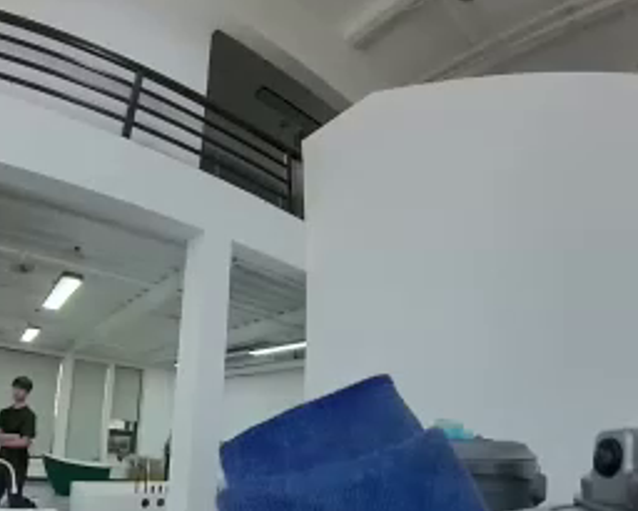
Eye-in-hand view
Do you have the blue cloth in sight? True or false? True.
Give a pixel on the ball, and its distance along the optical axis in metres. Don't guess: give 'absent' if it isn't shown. absent
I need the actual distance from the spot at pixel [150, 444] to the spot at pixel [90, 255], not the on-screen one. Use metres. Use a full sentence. Between the spot at pixel [150, 444] and the spot at pixel [90, 255], the distance is 3.89 meters.
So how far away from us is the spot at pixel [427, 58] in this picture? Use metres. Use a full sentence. The spot at pixel [427, 58] has a depth from the camera of 5.52 meters.
